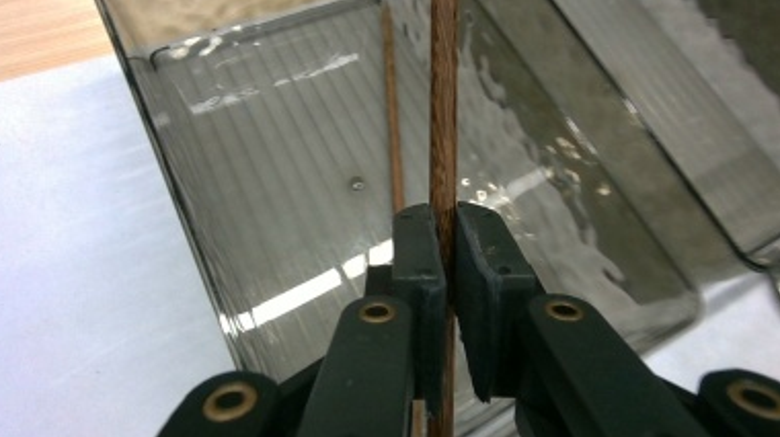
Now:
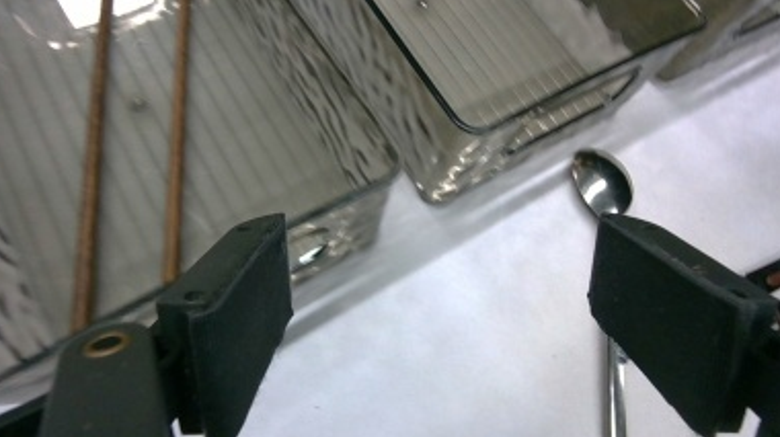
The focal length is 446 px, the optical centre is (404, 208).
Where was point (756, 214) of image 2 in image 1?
out of view
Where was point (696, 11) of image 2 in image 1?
out of view
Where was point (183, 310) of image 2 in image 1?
on the gripper
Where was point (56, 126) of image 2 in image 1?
[283, 201]
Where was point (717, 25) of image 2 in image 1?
out of view
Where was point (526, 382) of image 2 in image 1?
out of view
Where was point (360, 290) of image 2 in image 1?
hidden
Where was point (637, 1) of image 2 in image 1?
out of view
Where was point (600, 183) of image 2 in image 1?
out of view
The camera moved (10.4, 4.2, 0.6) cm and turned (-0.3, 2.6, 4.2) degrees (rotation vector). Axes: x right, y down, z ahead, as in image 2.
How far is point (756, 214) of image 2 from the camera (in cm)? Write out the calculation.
In image 1: out of view, so can't triangulate
Estimated depth ~ 27.1 cm
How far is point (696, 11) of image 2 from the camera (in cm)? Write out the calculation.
In image 1: out of view, so can't triangulate
Estimated depth ~ 21.8 cm
